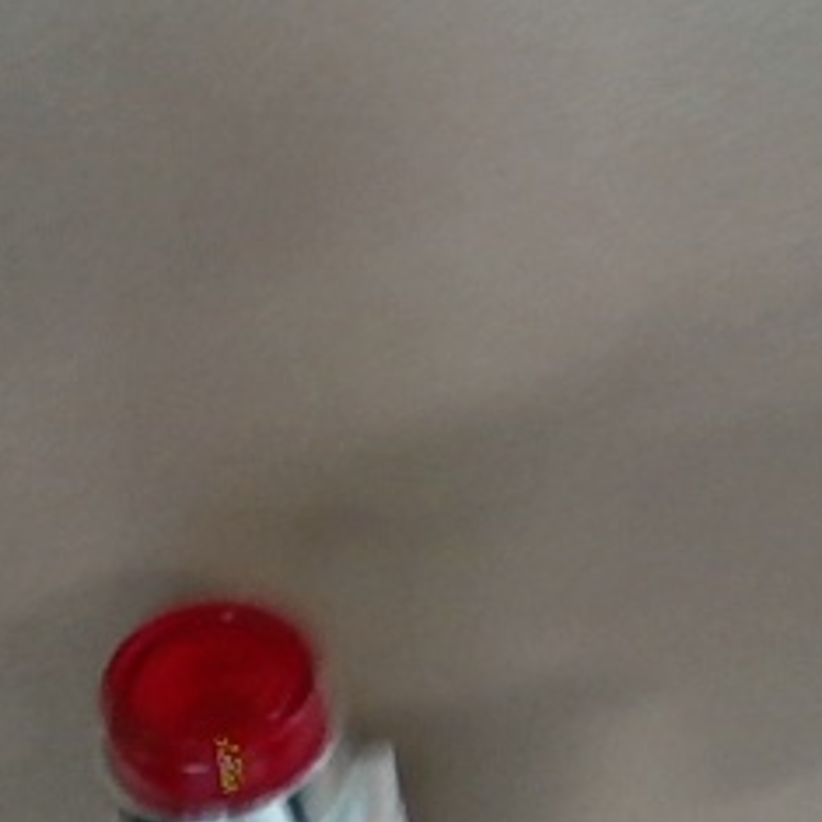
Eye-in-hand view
camera range to the red button near (215, 715) - 0.15 m
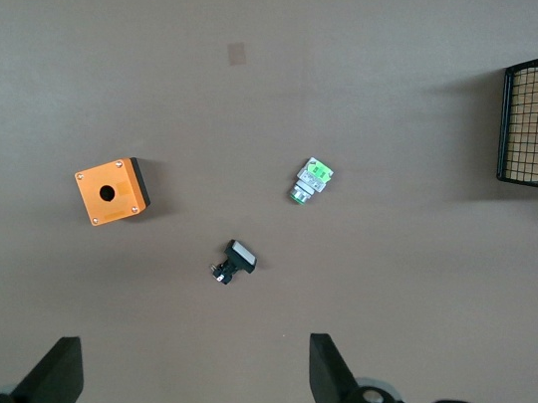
camera range to the orange box near (112, 188) - 0.53 m
